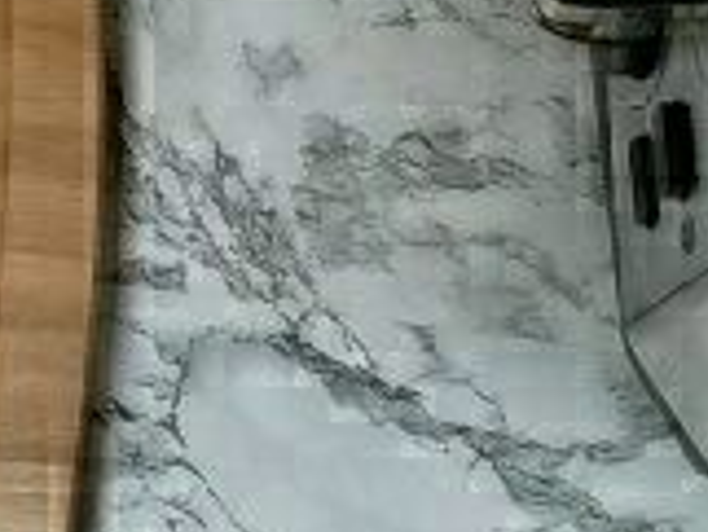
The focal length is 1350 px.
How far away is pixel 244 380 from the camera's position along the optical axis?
0.263 meters

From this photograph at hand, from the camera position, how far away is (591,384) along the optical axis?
0.269 m

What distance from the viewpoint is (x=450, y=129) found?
0.279m

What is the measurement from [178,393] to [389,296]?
0.148ft

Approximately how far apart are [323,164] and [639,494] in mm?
89

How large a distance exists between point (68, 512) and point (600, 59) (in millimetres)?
128

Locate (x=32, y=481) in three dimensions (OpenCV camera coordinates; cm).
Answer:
(-5.5, 3.7, 23.7)

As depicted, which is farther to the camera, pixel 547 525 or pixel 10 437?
pixel 547 525

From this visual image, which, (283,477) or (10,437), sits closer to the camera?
(10,437)

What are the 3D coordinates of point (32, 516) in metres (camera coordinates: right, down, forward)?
(-0.055, 0.043, 0.236)

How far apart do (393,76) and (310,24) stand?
2.1 centimetres

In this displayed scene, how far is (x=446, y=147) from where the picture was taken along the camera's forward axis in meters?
0.278

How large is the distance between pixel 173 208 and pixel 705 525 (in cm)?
11.9

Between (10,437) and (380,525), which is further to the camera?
(380,525)

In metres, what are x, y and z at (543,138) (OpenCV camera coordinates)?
(0.039, -0.026, 0.280)

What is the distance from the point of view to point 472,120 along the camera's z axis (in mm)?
280

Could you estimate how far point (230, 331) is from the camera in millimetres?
265

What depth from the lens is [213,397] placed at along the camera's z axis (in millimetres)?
262

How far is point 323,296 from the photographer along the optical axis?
0.269 m

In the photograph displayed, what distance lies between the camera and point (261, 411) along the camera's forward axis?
26.2 centimetres

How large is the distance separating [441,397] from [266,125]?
65 mm
